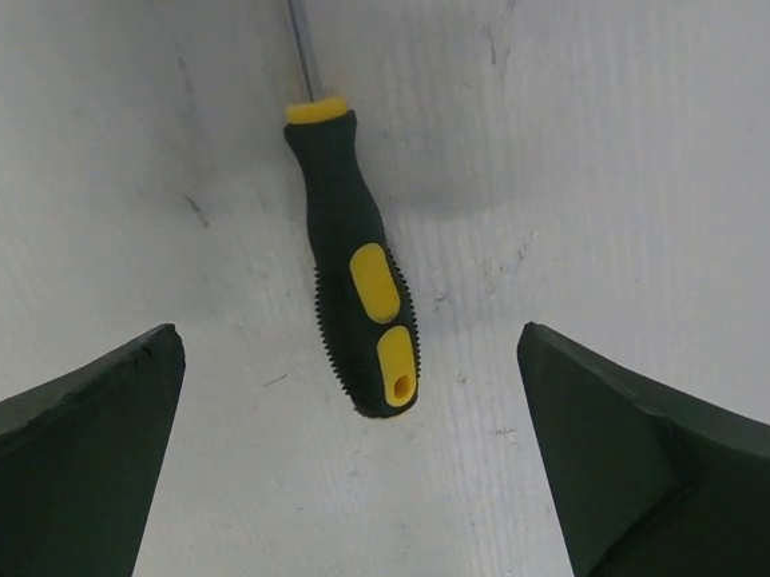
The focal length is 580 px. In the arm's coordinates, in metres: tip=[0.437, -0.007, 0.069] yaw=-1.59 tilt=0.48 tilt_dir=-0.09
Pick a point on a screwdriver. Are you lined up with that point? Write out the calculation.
Screwdriver: pixel (366, 317)
Going straight down, the gripper lands at: (351, 296)
Gap right in the image ≈ 0.005 m
Gap up in the image ≈ -0.007 m
Image right, in the arm's axes = (cos(yaw), sin(yaw)) = (cos(-1.59), sin(-1.59)) = (-0.019, -1.000)
Image up, in the arm's axes = (-sin(yaw), cos(yaw)) = (1.000, -0.019)
Move = gap right × image right + gap up × image up = 0.005 × (-0.019, -1.000) + (-0.007) × (1.000, -0.019) = (-0.007, -0.005) m
Goal = tip + move = (0.437, -0.007) + (-0.007, -0.005) = (0.430, -0.012) m
Distance to move = √((-0.007)² + (-0.005)²) = 0.009 m
Lined up (within 0.02 m)? 0.009 < 0.02, so yes
